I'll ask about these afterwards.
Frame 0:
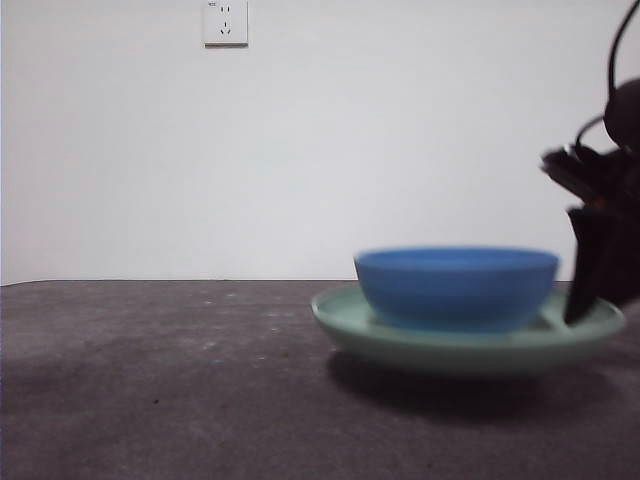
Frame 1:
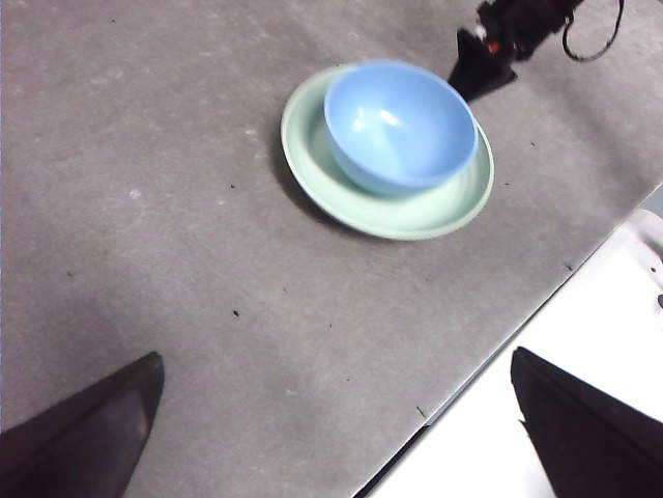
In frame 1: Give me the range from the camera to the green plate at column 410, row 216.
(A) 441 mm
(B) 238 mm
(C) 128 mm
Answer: A
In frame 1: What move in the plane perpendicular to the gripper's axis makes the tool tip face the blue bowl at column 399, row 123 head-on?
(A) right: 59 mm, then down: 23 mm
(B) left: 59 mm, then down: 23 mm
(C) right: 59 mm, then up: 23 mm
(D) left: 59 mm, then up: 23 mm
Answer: C
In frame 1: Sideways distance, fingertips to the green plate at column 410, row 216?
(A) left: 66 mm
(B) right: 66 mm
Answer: B
